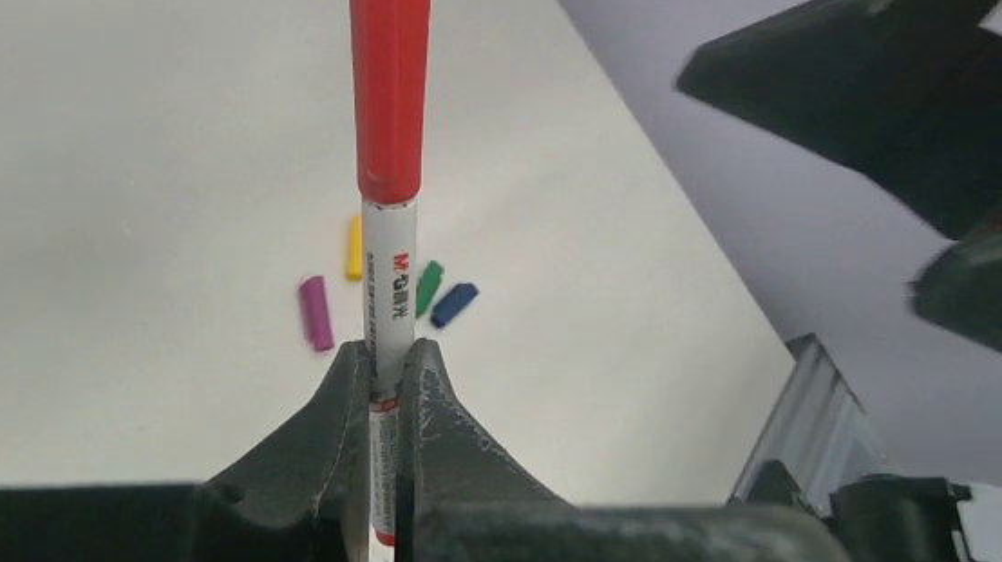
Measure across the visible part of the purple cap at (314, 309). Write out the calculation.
Physical size ≈ 4.1 cm
Endpoints: (309, 278), (321, 349)
Apparent size = √((321 - 309)² + (349 - 278)²) = 72 px
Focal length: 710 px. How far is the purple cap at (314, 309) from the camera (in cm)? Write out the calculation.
Depth = focal length · physical size / apparent size = 710 · 4.1 / 72 = 40.4 cm
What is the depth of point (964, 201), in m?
0.188
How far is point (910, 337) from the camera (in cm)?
68.2
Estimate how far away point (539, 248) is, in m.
0.540
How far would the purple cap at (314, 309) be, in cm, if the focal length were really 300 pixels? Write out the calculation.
Depth = focal length · physical size / apparent size = 300 · 4.1 / 72 = 17.1 cm
